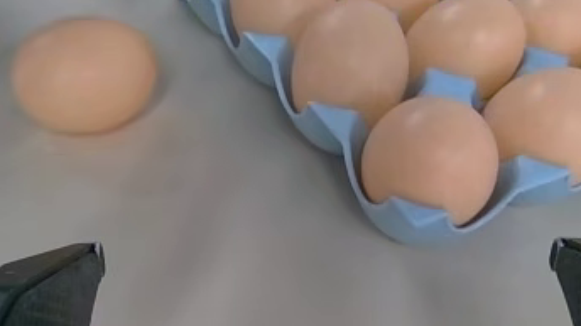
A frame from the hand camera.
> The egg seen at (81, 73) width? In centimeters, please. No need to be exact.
Just about 5 cm.
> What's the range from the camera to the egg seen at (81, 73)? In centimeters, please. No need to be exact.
The egg seen at (81, 73) sits about 23 cm away.
